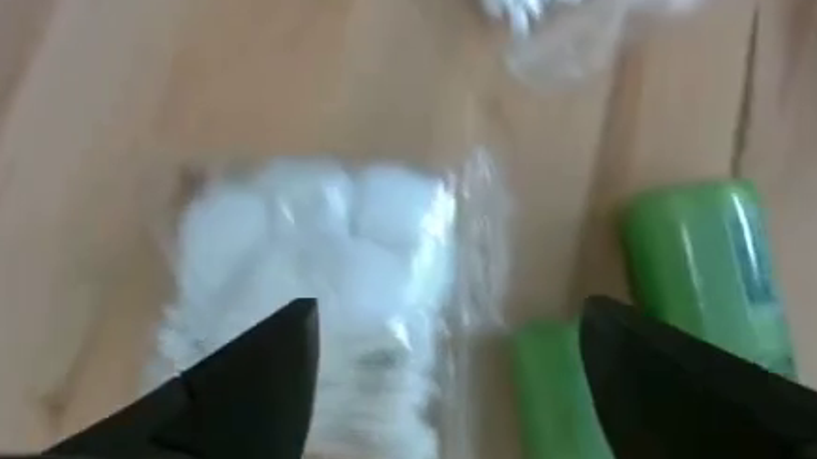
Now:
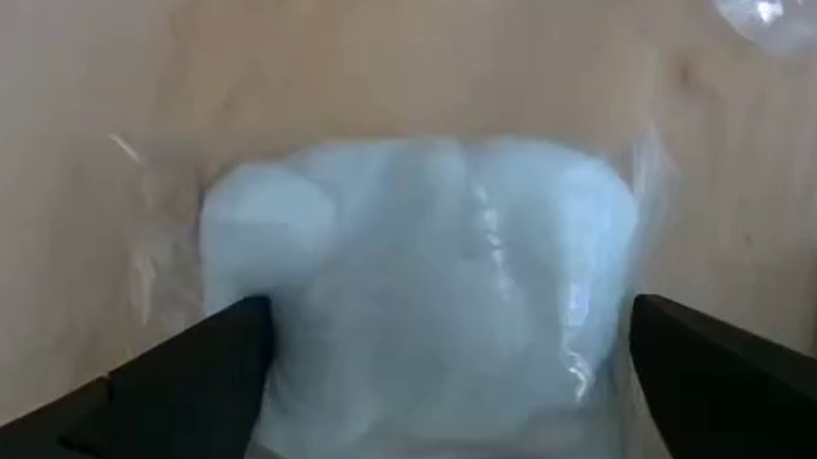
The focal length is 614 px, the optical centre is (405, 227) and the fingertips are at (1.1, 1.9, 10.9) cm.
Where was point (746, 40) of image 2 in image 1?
[528, 89]
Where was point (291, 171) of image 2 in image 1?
[243, 191]
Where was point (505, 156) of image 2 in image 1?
[373, 181]
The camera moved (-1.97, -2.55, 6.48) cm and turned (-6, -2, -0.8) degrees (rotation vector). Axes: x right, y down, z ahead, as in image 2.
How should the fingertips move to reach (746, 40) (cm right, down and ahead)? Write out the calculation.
Same point in image 1: (528, 89)
Lens distortion: small
Corrected for the turn = (528, 89) rotated by (6, 2, 0.8) degrees = (557, 20)
Disparity in x = 557 - 746 = -189 px
Pixels from centre = 557 - 405 = 152 px
Depth = (focal length × move right - pixels from centre × move ahead) / disparity = (614 × (-1.97) - 152 × 6.48) / (-189) = (-1209.58 - 984.96) / (-189) = -2194.54 / (-189) = 11.6 cm
Right of the camera = (x - centre x) × depth / focal length = (746 - 405) × 11.6 / 614 = 6.4 cm
Down from the camera = (y - centre y) × depth / focal length = (40 - 227) × 11.6 / 614 = -3.5 cm
From the fingertips = (right, down, depth) - fingertips = (6.4, -3.5, 11.6) - (1.1, 1.9, 10.9) = (5.3, -5.4, 0.7) cm
Between the fingers? no
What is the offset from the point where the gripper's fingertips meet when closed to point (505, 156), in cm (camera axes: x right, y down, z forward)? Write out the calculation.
Same point in image 1: (373, 181)
Lens distortion: small
Corrected for the turn = (373, 181) rotated by (6, 2, 0.8) degrees = (395, 115)
Disparity in x = 395 - 505 = -110 px
Pixels from centre = 395 - 405 = -10 px
Depth = (focal length × move right - pixels from centre × move ahead) / disparity = (614 × (-1.97) - (-10) × 6.48) / (-110) = (-1209.58 - (-64.8)) / (-110) = -1144.78 / (-110) = 10.4 cm
Right of the camera = (x - centre x) × depth / focal length = (505 - 405) × 10.4 / 614 = 1.7 cm
Down from the camera = (y - centre y) × depth / focal length = (156 - 227) × 10.4 / 614 = -1.2 cm
From the fingertips = (right, down, depth) - fingertips = (1.7, -1.2, 10.4) - (1.1, 1.9, 10.9) = (0.6, -3.1, -0.5) cm
Between the fingers? no
